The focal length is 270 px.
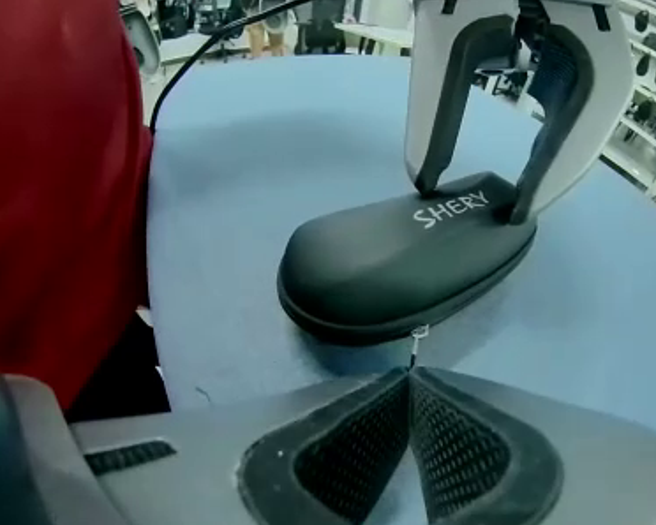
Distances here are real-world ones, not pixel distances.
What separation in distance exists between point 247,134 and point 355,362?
0.249 m

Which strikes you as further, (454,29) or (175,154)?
(175,154)

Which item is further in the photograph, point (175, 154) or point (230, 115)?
point (230, 115)

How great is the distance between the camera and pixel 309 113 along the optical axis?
0.301 m

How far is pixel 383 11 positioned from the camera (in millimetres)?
3253

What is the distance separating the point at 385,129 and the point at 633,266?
31.3cm

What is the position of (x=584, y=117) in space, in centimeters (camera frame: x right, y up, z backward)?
(9.8, 5.9, -6.3)

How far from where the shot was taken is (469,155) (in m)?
0.255

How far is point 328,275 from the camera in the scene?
0.338 ft

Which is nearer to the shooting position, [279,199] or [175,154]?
[279,199]

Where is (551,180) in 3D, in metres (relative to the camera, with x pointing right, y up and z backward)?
(0.090, 0.034, -0.080)

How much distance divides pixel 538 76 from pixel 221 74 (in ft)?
1.620

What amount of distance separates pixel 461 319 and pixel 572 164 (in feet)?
0.331

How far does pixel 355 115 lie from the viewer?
30.2 centimetres

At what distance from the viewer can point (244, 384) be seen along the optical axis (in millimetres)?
123

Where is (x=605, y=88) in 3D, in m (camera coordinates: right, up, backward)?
(0.104, 0.069, -0.053)

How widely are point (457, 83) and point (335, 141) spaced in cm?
17.9

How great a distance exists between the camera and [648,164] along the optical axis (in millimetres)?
1572

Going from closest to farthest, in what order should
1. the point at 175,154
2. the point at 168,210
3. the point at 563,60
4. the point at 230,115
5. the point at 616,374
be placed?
the point at 563,60 < the point at 616,374 < the point at 168,210 < the point at 175,154 < the point at 230,115

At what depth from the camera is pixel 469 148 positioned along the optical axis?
0.873ft

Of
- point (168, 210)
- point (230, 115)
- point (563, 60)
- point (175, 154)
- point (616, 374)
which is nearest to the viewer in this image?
point (563, 60)

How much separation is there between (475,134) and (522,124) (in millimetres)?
174

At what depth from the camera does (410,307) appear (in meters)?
0.098
